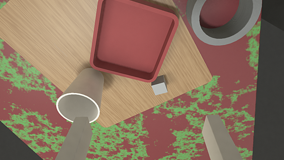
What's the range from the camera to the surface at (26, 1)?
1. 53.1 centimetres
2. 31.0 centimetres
2
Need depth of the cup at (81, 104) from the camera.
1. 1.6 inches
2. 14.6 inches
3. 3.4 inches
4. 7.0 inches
2
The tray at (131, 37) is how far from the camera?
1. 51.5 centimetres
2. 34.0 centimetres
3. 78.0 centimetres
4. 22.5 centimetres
2
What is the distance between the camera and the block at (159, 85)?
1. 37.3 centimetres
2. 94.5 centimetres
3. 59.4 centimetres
1
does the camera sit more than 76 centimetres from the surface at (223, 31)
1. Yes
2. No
2
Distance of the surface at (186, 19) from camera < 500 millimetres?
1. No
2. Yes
2
